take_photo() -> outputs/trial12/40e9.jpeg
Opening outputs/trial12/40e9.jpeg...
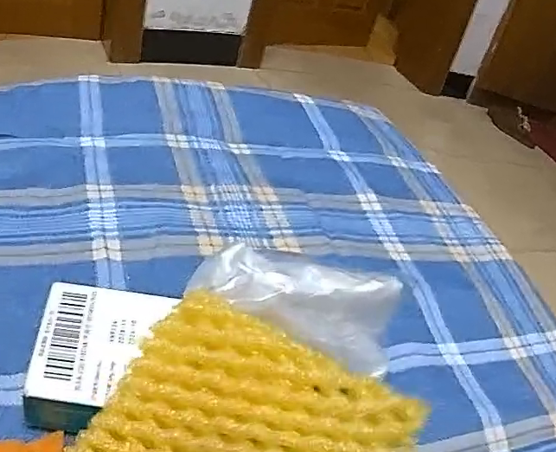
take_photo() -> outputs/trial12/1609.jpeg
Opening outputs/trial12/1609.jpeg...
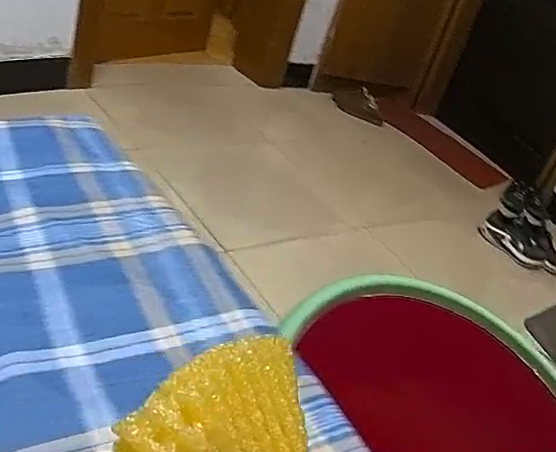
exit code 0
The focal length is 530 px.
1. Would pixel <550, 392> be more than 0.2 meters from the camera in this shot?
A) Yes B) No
A
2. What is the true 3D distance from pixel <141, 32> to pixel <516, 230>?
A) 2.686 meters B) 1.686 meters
B
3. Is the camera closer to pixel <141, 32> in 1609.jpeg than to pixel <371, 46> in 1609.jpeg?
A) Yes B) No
A
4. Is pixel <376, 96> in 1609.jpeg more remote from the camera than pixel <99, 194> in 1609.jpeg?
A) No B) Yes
B
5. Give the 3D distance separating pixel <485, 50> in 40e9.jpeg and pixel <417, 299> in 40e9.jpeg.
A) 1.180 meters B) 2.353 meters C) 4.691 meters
B
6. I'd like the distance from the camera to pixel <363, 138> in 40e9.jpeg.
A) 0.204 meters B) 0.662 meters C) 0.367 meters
C
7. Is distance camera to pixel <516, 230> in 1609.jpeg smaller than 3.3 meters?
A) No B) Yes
B
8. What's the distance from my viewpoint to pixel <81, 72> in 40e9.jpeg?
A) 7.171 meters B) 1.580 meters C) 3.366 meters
B
